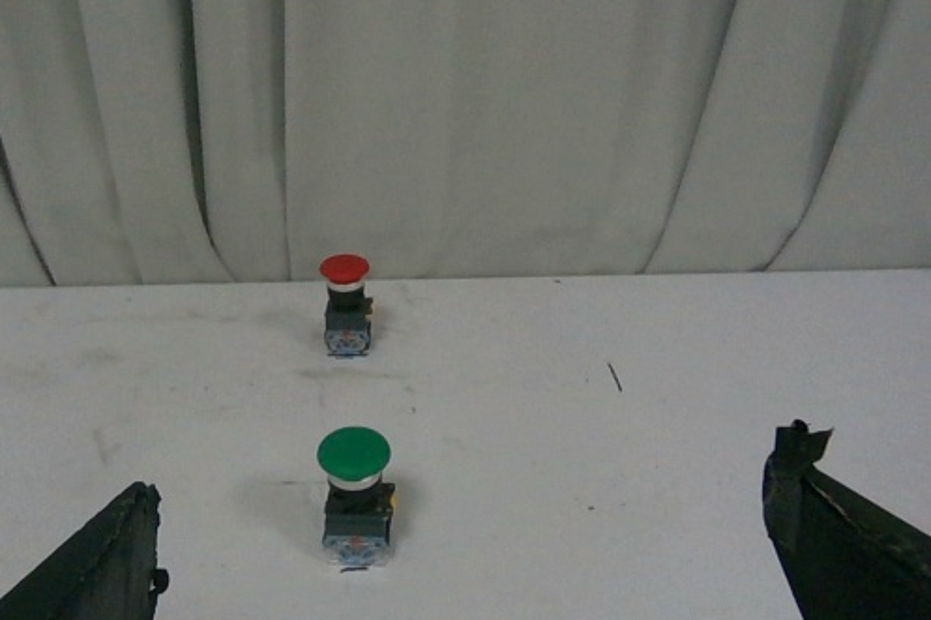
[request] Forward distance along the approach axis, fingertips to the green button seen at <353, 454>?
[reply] 219 millimetres
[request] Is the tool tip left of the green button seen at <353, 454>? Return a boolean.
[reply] false
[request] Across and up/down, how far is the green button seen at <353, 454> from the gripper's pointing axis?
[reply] 18 millimetres to the left, 180 millimetres down
